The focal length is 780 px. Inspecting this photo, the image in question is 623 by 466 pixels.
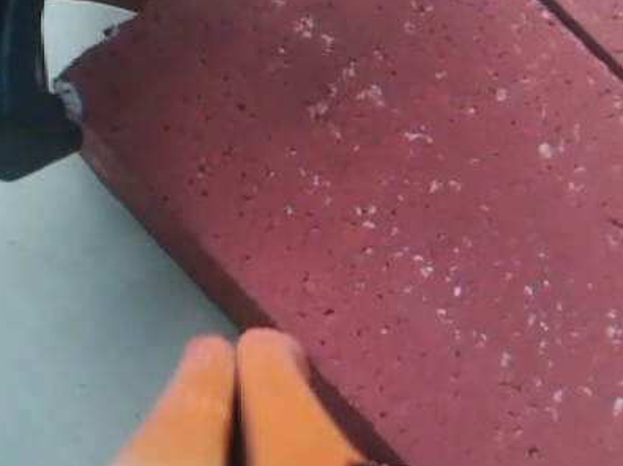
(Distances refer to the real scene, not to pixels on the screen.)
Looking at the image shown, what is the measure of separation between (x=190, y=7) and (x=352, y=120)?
0.171 feet

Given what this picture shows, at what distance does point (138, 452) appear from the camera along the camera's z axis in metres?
0.08

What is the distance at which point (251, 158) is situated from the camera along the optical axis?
0.20m

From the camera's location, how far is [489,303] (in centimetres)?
20.1

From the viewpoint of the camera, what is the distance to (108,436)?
0.22 meters

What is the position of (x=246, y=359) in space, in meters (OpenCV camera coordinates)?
(-0.009, 0.017, 0.106)

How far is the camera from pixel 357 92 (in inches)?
8.09

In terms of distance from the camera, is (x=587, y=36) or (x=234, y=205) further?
(x=587, y=36)

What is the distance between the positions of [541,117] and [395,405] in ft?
0.29

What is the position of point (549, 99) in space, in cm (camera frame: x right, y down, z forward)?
(6.5, -3.7, 21.8)

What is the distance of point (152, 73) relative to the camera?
19.3cm

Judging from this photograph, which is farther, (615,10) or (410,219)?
(615,10)

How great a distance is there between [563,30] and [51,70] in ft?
0.50

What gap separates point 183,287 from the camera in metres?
0.23

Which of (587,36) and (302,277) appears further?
(587,36)

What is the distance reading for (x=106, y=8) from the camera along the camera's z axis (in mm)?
243

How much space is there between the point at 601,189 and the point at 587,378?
0.05 m

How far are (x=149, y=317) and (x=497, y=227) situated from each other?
10.1 cm

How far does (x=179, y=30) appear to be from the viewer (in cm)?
19.7

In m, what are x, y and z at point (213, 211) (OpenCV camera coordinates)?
(-0.024, -0.005, 0.189)

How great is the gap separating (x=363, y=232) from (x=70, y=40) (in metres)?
0.12
